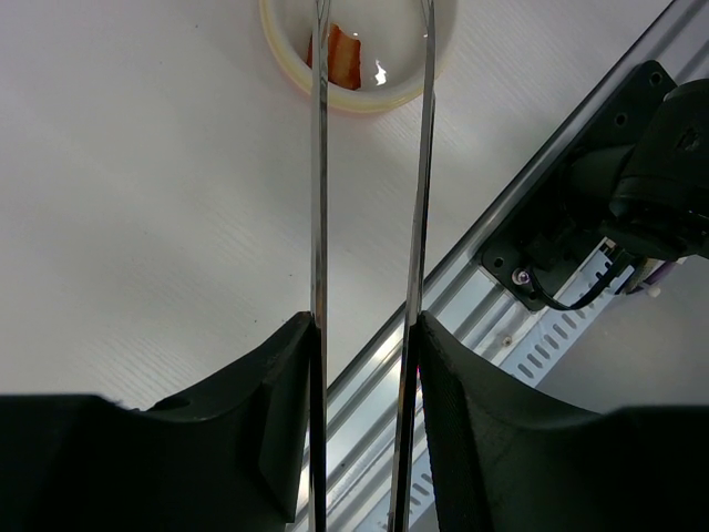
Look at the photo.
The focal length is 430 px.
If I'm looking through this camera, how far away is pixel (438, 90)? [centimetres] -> Around 30.2 cm.
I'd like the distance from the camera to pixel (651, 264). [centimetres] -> Around 35.4 cm.
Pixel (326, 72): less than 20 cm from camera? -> No.
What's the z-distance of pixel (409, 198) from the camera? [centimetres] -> Around 31.3 cm.
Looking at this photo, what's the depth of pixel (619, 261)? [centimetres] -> Around 34.5 cm.
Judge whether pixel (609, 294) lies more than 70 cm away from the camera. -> No.
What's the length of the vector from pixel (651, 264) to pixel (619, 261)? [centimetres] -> Around 3.4 cm.
